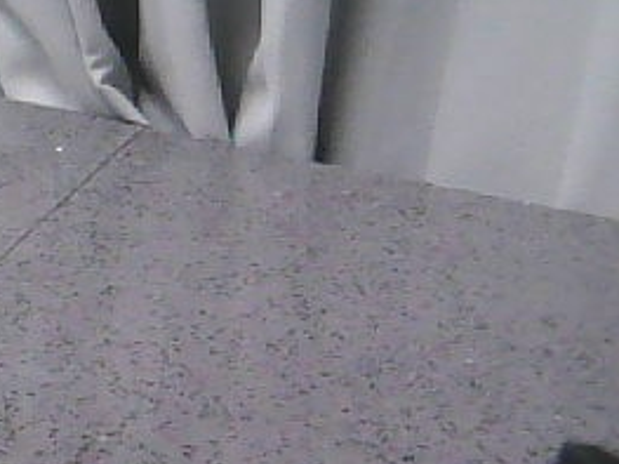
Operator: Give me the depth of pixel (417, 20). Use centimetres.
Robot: About 54 centimetres from the camera.
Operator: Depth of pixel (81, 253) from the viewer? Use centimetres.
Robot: 44 centimetres or so.
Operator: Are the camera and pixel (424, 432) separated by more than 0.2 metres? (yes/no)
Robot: Yes.
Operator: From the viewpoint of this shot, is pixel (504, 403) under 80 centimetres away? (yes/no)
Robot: Yes.
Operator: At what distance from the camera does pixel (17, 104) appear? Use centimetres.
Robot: 57 centimetres from the camera.
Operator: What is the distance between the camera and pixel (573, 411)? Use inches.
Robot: That's 15 inches.
